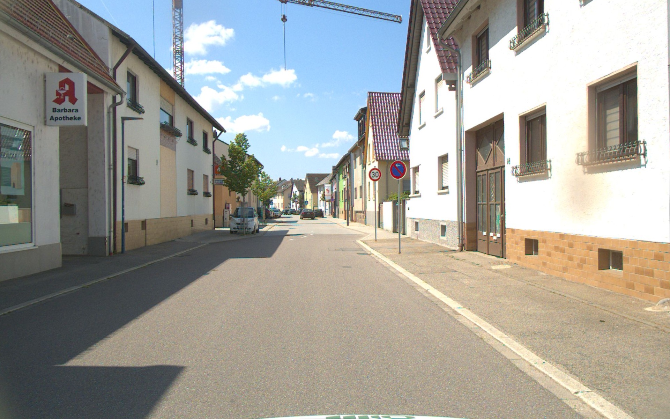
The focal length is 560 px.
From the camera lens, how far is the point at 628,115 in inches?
362

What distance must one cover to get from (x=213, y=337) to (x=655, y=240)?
6.35 m

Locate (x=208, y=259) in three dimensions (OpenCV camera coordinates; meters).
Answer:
(-4.12, 1.60, 17.51)

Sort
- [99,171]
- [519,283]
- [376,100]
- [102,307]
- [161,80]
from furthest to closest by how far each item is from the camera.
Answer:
1. [376,100]
2. [161,80]
3. [99,171]
4. [519,283]
5. [102,307]

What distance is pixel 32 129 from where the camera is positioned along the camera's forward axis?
1331 cm

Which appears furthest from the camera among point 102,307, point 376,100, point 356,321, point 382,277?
point 376,100

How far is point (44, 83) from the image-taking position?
1358 centimetres

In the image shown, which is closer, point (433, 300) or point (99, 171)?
point (433, 300)

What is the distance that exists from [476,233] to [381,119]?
27.3 m

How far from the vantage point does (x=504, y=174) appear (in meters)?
15.2

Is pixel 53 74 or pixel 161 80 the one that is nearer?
pixel 53 74

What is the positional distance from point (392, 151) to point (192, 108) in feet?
52.2

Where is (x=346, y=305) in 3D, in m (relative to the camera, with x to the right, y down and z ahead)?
(0.10, 1.50, 8.94)

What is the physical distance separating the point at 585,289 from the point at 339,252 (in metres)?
11.3

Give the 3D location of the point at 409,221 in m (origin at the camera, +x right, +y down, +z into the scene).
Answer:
(3.41, 0.71, 27.72)

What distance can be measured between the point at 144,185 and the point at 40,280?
10618 millimetres

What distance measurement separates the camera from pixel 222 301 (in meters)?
9.26

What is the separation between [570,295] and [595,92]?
3.51 m

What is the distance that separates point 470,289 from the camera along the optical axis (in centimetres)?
1047

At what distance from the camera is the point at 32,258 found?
1318 cm

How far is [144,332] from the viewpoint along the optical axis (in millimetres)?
6951

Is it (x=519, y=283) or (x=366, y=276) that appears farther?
(x=366, y=276)

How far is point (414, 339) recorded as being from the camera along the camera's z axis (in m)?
6.57
